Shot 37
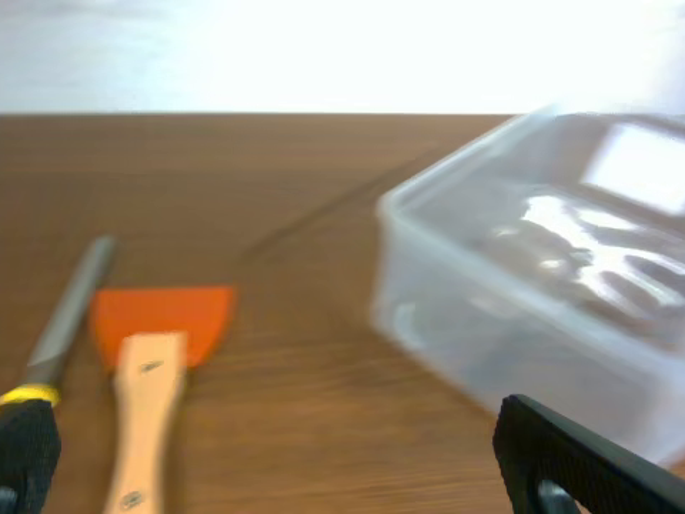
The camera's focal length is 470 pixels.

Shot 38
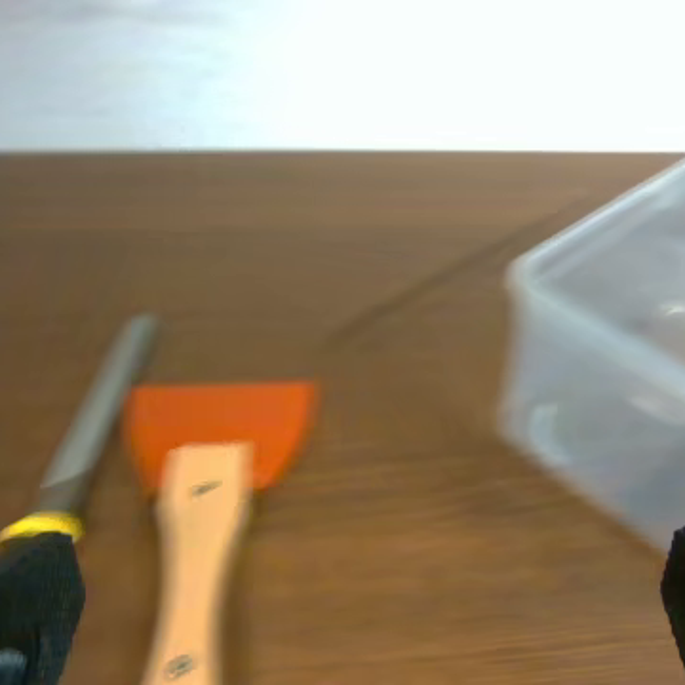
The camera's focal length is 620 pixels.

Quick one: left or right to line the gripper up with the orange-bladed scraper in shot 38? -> Left
